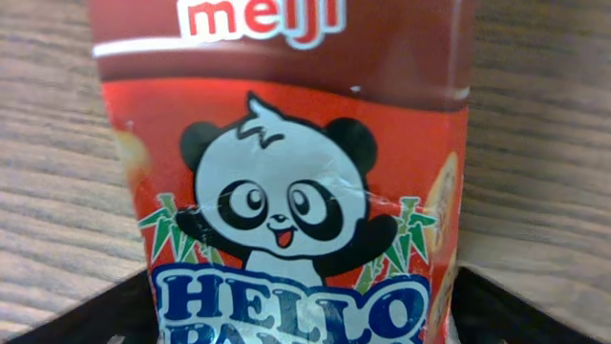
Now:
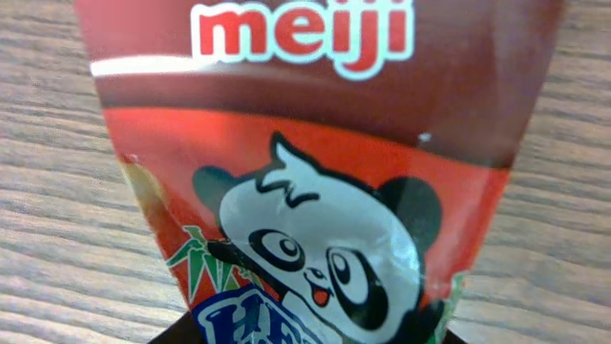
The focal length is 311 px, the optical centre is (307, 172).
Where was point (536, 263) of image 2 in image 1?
[578, 294]
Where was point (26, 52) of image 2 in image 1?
[74, 58]
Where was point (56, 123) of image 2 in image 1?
[97, 132]
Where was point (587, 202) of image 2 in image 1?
out of view
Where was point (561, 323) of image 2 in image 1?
out of view
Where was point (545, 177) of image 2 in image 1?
[595, 210]
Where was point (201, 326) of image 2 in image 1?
on the gripper
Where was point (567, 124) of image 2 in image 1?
out of view
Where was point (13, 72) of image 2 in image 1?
[58, 77]
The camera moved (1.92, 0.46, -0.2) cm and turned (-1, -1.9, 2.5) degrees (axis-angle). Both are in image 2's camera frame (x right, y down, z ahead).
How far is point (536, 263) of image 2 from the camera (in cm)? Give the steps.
In image 1: (578, 294)
Lens distortion: small
Without the rotation = (578, 294) rotated by (1, 1.9, -2.5) degrees = (600, 279)
Shift in x = 600 - 536 = 64 px
Pixels from centre = 600 - 307 = 293 px
Depth = (focal length · move right - pixels from centre · move ahead) / shift = (311 · 1.92 - 293 · (-0.2)) / 64 = (597.12 - (-58.6)) / 64 = 655.72 / 64 = 10.2 cm
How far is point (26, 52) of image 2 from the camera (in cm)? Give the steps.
In image 1: (74, 58)
Lens distortion: small
Without the rotation = (74, 58) rotated by (1, 1.9, -2.5) degrees = (84, 65)
Shift in x = 84 - 26 = 58 px
Pixels from centre = 84 - 307 = -223 px
Depth = (focal length · move right - pixels from centre · move ahead) / shift = (311 · 1.92 - (-223) · (-0.2)) / 58 = (597.12 - 44.6) / 58 = 552.52 / 58 = 9.5 cm
